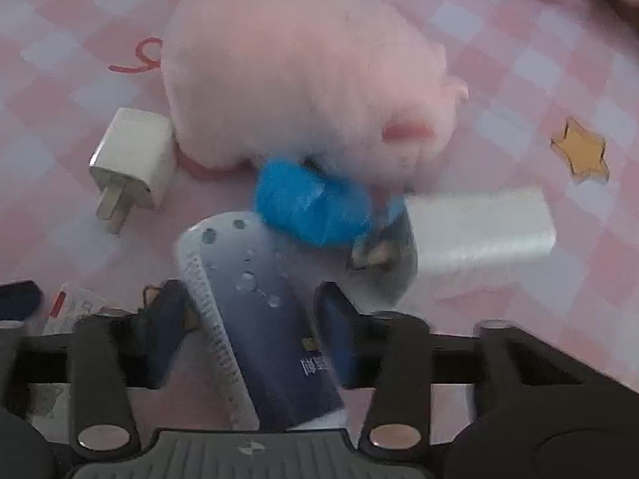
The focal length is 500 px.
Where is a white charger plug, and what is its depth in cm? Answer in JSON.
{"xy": [133, 166], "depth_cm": 17.4}
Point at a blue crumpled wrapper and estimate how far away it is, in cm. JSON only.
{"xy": [305, 203], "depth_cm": 15.8}
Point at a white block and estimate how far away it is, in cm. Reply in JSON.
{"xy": [478, 232], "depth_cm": 13.6}
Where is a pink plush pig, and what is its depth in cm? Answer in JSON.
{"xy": [305, 73], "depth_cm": 15.3}
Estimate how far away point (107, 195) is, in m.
0.185
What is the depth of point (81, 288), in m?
0.177
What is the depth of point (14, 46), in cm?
24.9
